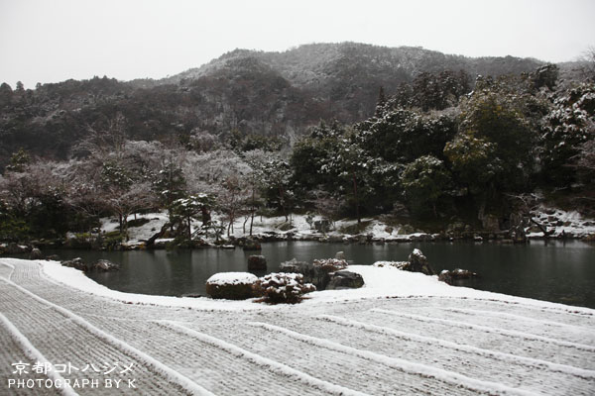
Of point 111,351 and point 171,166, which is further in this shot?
point 171,166

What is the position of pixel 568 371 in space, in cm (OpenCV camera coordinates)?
(289, 185, 362)

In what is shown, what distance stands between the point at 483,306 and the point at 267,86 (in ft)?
214

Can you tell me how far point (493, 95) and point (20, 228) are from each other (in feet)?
110

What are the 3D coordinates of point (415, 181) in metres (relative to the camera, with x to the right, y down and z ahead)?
(8.24, -1.15, 23.88)

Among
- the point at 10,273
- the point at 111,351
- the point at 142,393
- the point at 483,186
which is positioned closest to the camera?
the point at 142,393

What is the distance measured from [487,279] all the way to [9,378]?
10936 millimetres

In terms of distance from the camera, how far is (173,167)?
86.1 ft

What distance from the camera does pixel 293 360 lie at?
4.09m

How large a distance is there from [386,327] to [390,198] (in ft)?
75.1

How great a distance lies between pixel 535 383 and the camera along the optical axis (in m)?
3.40

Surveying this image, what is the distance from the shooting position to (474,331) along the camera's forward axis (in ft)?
16.5

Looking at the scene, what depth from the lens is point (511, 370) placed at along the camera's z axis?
12.2 ft

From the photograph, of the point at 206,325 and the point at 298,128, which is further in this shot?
the point at 298,128

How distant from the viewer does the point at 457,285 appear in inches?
381

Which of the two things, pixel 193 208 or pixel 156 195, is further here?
pixel 156 195

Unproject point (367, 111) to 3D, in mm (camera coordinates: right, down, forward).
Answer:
(12883, -15989, 62719)

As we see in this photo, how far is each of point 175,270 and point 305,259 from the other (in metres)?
5.41

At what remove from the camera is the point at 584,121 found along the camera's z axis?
20.9m

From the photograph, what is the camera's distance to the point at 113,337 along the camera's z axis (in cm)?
503

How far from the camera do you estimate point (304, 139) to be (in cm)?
3347

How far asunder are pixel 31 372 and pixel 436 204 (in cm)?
2520

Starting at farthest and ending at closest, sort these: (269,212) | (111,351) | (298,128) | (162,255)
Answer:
1. (298,128)
2. (269,212)
3. (162,255)
4. (111,351)
